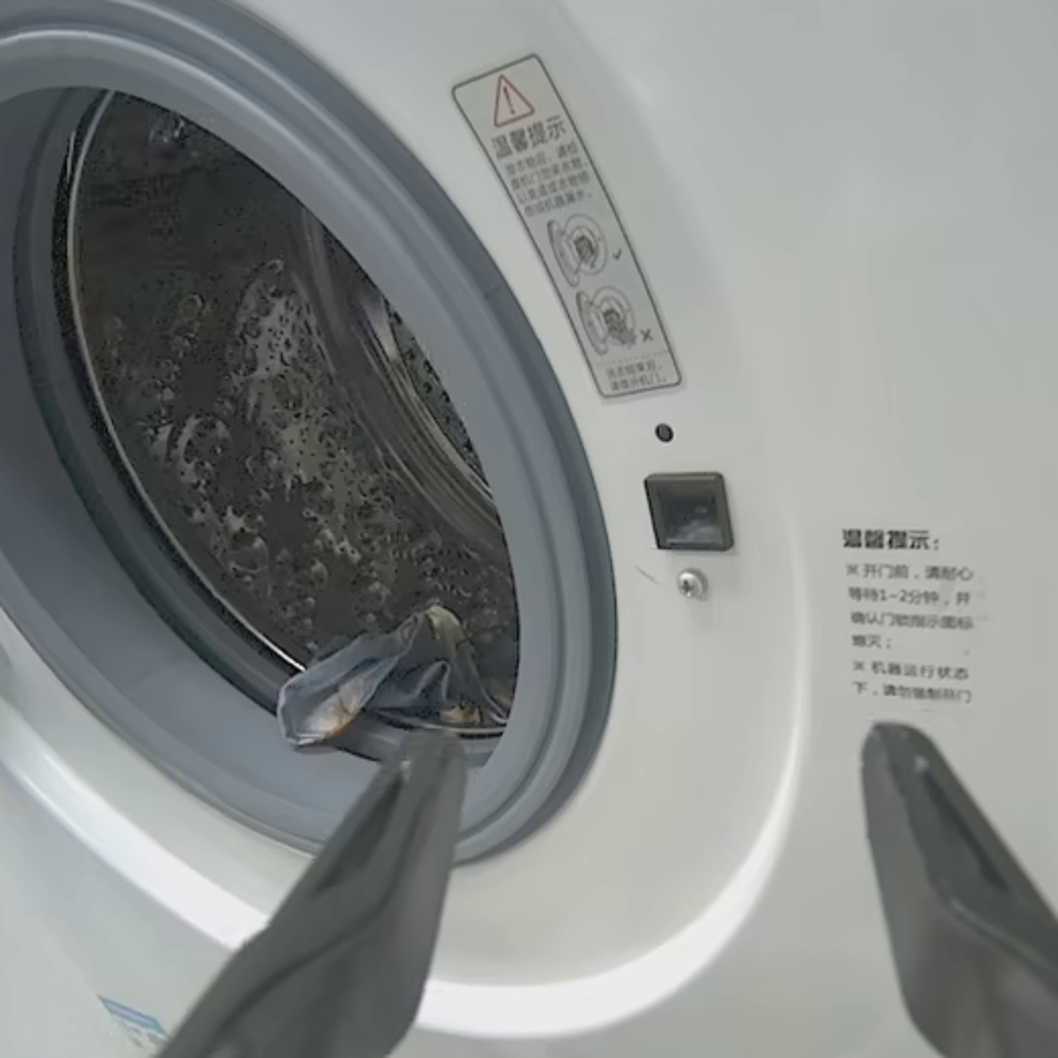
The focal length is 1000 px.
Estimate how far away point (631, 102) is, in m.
0.206
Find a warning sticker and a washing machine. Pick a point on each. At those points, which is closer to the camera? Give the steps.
Warning sticker: pixel (511, 102), depth ≈ 23.2 cm
Washing machine: pixel (456, 271), depth ≈ 26.1 cm
Depths: 23.2 < 26.1
Answer: warning sticker
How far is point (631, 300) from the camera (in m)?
0.245
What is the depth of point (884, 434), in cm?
21.8
